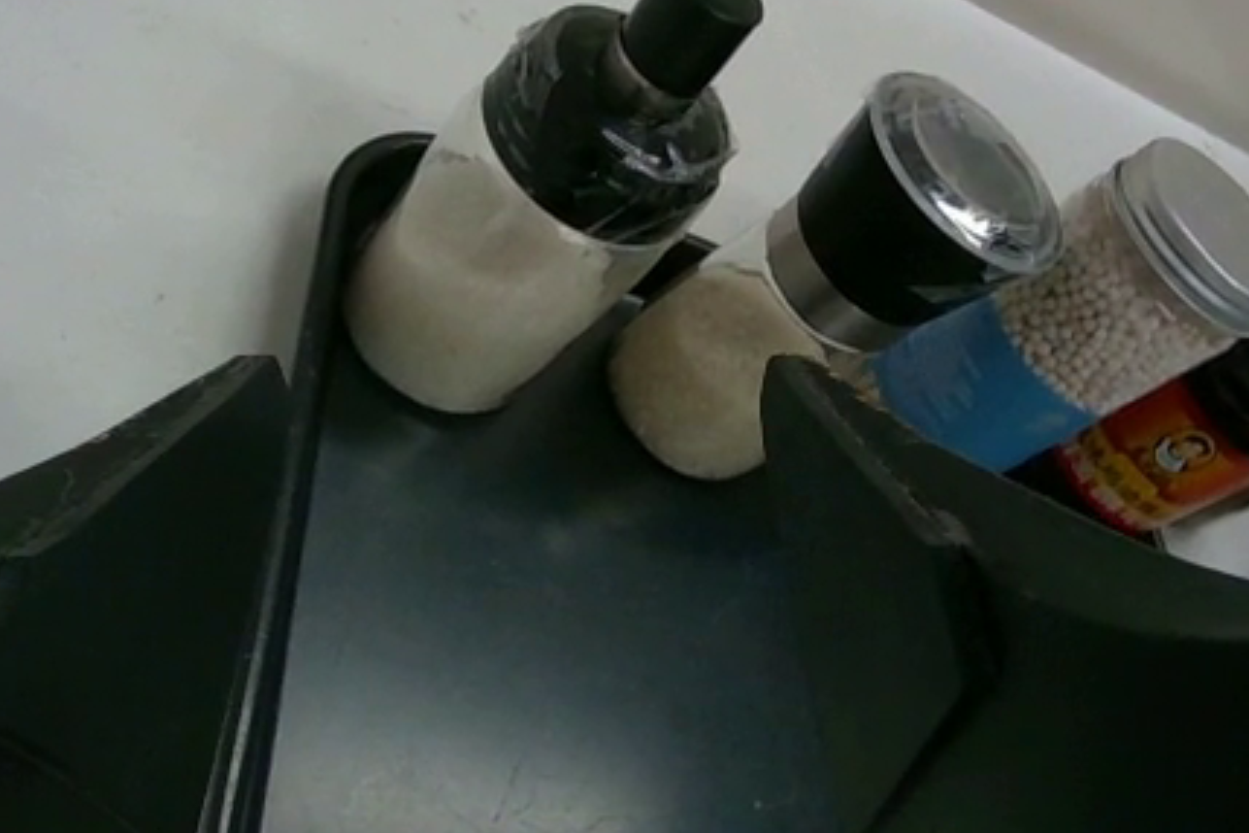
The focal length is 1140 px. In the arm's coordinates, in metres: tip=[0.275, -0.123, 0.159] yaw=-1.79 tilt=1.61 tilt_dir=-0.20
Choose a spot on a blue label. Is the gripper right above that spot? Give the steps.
Blue label: at (956, 383)
Where the gripper would land: (183, 722)
Error right in the image: about 0.189 m
Error up in the image: about 0.111 m
Image right, in the arm's axes = (cos(yaw), sin(yaw)) = (cos(-1.79), sin(-1.79)) = (-0.217, -0.976)
Image up, in the arm's axes = (-sin(yaw), cos(yaw)) = (0.976, -0.217)
Move = error right * image right + error up * image up = 0.189 * (-0.217, -0.976) + 0.111 * (0.976, -0.217) = (0.067, -0.209) m
Goal = tip + move = (0.275, -0.123) + (0.067, -0.209) = (0.342, -0.332) m
Distance to move = sqrt(0.067^2 + (-0.209)^2) = 0.219 m
Lined up (within 0.02 m)? 0.219 >= 0.02, so no
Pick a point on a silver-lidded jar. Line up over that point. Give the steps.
Silver-lidded jar: at (921, 211)
Where the gripper would land: (183, 722)
Error right in the image: about 0.114 m
Error up in the image: about 0.097 m
Image right, in the arm's axes = (cos(yaw), sin(yaw)) = (cos(-1.79), sin(-1.79)) = (-0.217, -0.976)
Image up, in the arm's axes = (-sin(yaw), cos(yaw)) = (0.976, -0.217)
Move = error right * image right + error up * image up = 0.114 * (-0.217, -0.976) + 0.097 * (0.976, -0.217) = (0.070, -0.132) m
Goal = tip + move = (0.275, -0.123) + (0.070, -0.132) = (0.345, -0.255) m
Distance to move = sqrt(0.070^2 + (-0.132)^2) = 0.149 m
Lined up before moving (within 0.02 m)? 0.149 >= 0.02, so no
